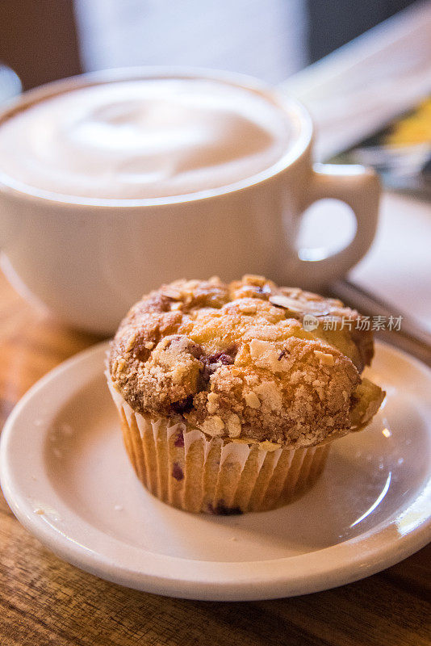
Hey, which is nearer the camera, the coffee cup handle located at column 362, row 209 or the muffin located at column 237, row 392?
the muffin
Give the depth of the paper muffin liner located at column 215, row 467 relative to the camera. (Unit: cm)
31.7 cm
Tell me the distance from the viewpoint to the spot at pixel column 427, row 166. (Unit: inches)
19.0 in
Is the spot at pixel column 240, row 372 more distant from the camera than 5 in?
yep
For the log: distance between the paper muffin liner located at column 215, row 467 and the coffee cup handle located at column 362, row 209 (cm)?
13.8 cm
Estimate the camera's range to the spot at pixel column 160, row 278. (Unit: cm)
38.6 cm
